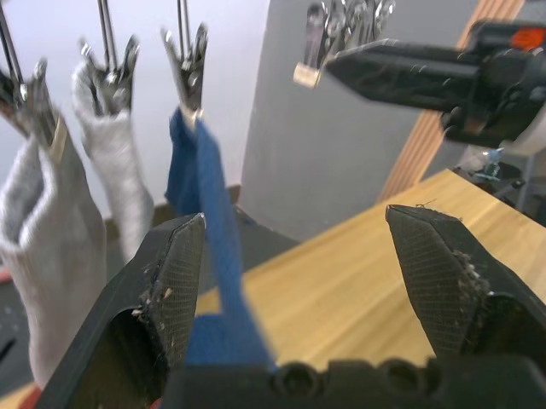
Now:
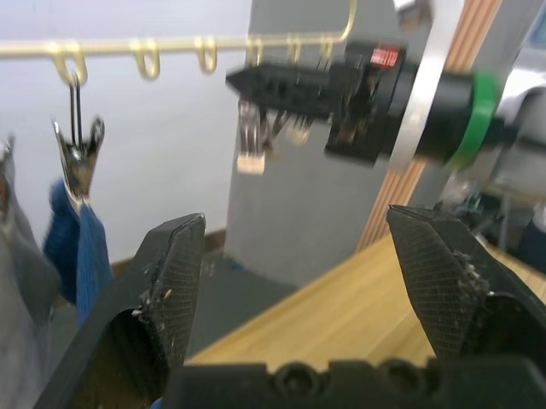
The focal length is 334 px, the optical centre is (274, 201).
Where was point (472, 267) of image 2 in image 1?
on the gripper
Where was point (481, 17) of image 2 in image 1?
out of view
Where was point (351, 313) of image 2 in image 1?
[371, 259]
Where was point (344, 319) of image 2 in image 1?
[364, 264]
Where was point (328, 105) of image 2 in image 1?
moved
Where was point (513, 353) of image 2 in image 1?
on the gripper
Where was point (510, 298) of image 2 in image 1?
on the gripper
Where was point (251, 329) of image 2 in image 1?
[276, 265]
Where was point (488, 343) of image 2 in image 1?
on the gripper
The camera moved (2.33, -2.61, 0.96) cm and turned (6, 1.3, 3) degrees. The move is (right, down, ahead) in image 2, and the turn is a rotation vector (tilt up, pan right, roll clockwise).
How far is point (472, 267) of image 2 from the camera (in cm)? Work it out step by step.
Same point in image 1: it moves with the camera, so can't triangulate
Estimated depth ≈ 6.6 cm
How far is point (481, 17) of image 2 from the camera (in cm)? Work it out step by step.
Same point in image 1: out of view, so can't triangulate
Estimated depth ≈ 43.8 cm
